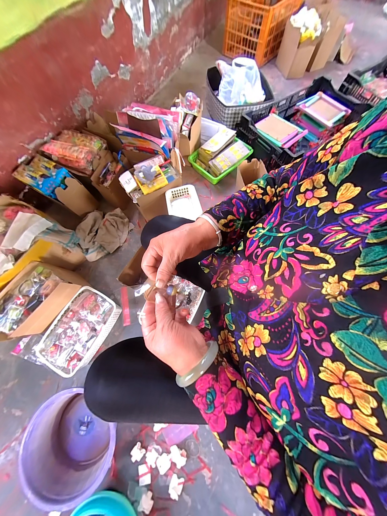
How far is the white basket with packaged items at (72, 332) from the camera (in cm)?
69.7
